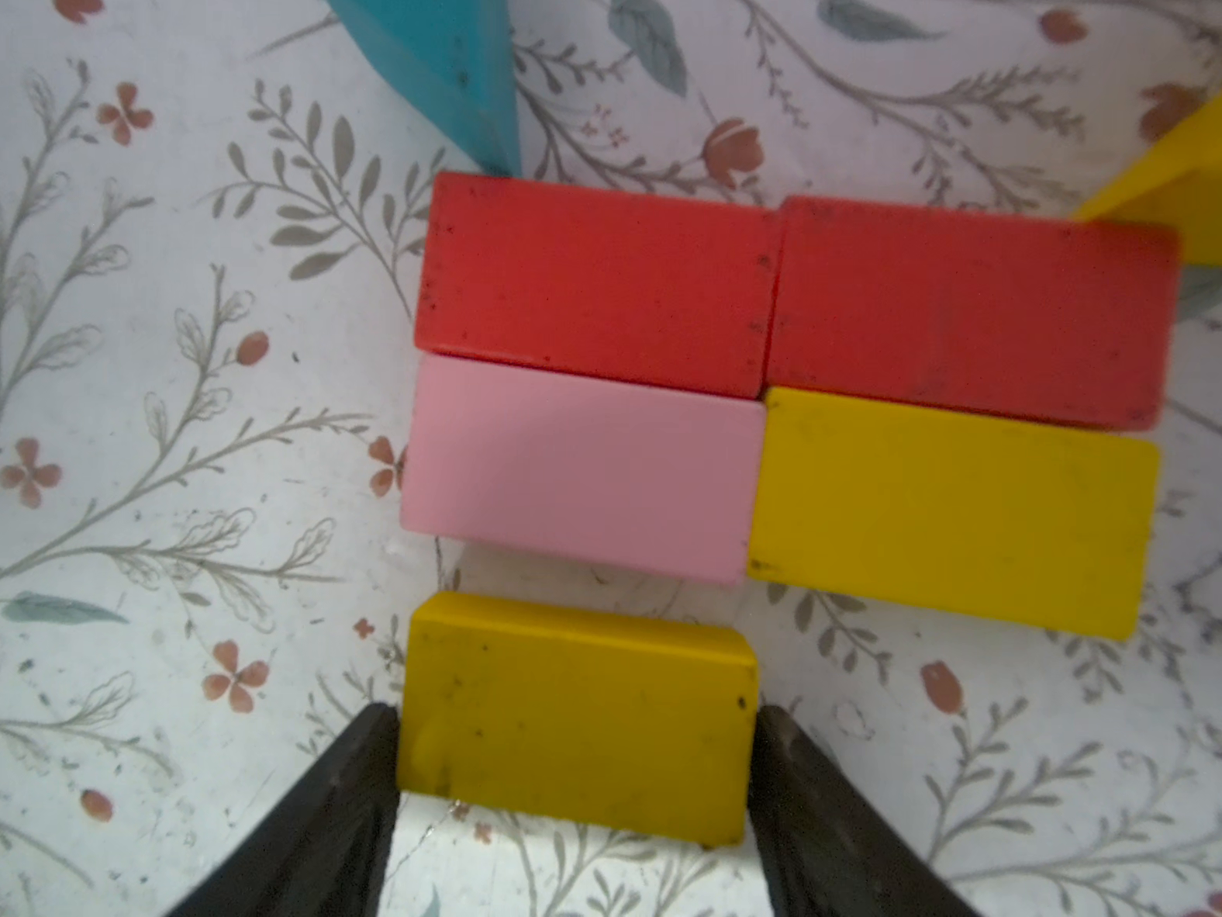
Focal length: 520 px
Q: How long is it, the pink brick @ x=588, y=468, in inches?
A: 2.4 inches.
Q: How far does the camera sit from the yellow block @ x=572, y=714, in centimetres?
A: 8.8 centimetres.
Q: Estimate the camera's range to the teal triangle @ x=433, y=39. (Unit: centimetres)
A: 7.7 centimetres.
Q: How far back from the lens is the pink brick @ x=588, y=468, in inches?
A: 3.5 inches.
